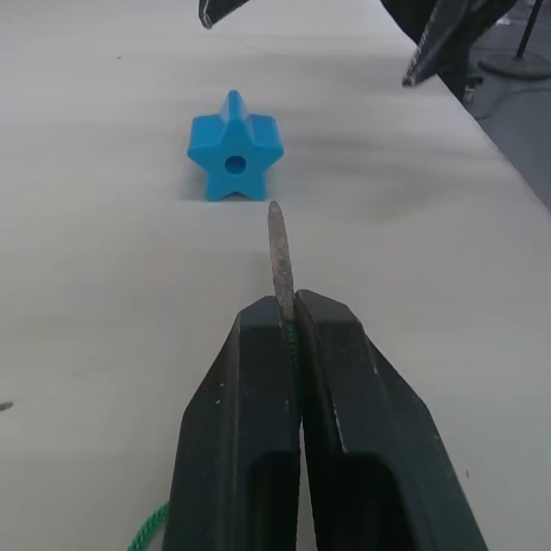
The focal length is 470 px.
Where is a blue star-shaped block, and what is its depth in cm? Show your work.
Position in the image: (234, 143)
Opposite edges: (189, 146), (281, 144)
Apparent size = √((281 − 189)² + (146 − 144)²) = 92 px
Real size ≈ 3.2 cm
Distance = focal length × real size / apparent size = 470 × 3.2 / 92 = 16.3 cm
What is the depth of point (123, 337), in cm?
12.1
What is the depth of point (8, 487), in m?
0.091
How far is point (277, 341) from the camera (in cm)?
7.5
